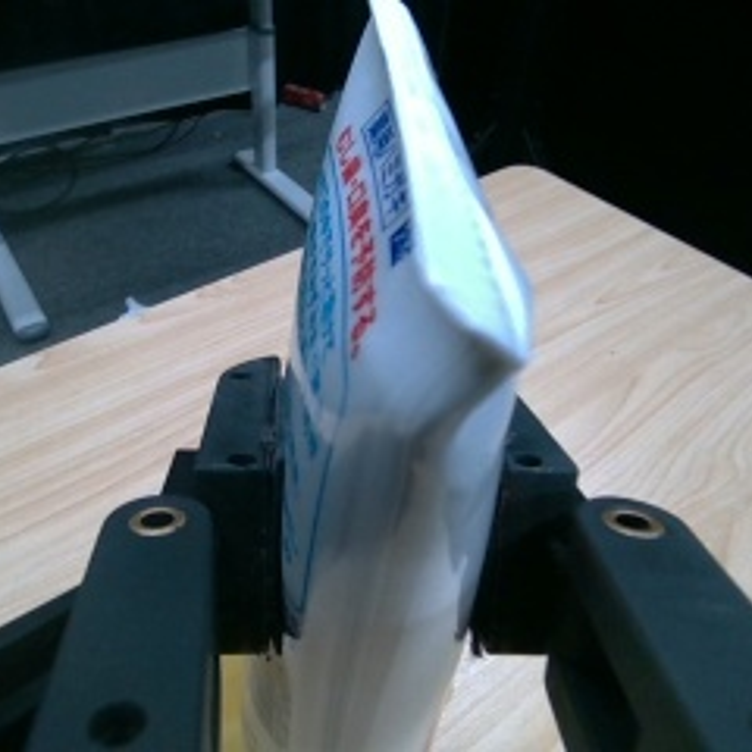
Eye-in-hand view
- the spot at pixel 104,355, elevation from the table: 0.0 cm
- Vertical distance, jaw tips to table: 21.7 cm
